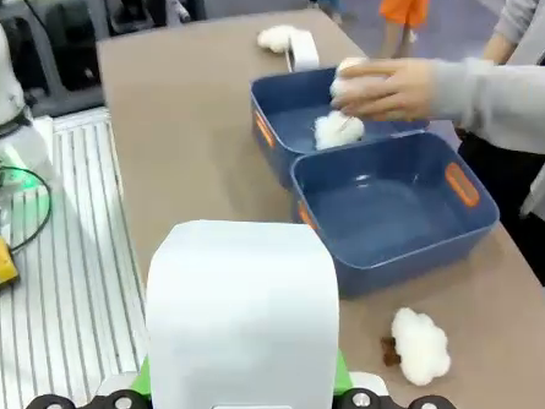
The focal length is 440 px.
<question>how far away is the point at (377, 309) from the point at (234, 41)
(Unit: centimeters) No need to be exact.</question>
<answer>71</answer>
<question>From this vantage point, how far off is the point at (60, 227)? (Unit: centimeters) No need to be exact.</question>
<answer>82</answer>
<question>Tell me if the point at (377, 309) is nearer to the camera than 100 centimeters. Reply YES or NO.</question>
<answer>YES</answer>
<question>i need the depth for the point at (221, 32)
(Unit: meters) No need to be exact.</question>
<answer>1.02</answer>
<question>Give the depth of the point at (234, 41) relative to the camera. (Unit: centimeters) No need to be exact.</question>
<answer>100</answer>
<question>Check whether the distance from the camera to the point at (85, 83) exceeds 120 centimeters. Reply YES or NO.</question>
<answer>YES</answer>
